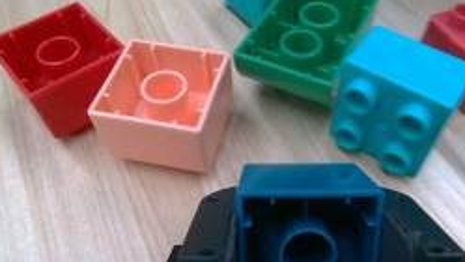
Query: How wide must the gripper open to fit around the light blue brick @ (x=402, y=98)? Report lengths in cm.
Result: 3.1 cm.
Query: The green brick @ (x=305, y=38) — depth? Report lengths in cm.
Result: 12.9 cm.
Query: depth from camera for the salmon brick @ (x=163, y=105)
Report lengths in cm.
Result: 11.3 cm.
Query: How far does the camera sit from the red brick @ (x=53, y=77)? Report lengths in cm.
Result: 12.4 cm.
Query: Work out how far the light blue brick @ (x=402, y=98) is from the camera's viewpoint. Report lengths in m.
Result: 0.107 m.
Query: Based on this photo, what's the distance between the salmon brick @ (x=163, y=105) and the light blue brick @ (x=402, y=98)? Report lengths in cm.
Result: 6.5 cm.
